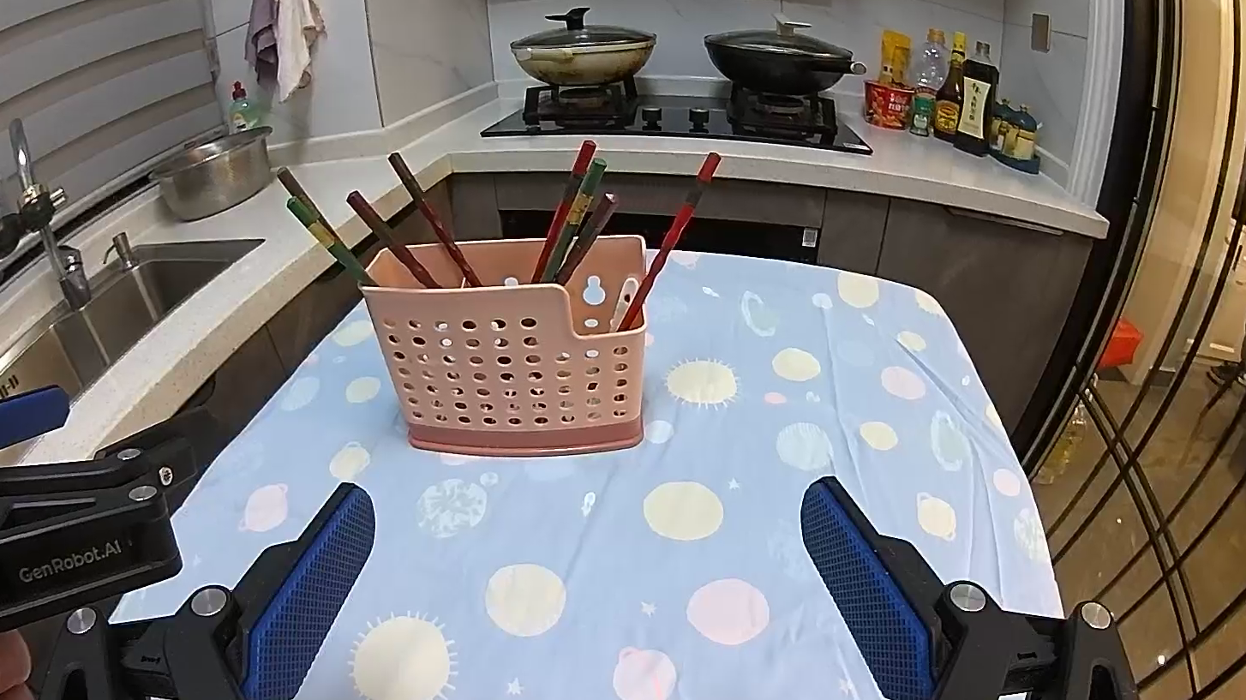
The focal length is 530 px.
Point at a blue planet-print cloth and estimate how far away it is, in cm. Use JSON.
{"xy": [602, 663], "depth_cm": 25.7}
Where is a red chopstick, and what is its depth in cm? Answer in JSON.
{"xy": [712, 160], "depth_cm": 32.7}
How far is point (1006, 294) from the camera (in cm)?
81.4
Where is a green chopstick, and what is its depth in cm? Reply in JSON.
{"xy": [297, 206], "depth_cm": 26.3}
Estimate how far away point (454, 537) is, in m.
0.330
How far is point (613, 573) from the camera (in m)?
0.306
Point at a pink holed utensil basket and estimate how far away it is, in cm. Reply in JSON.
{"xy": [512, 365], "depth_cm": 34.4}
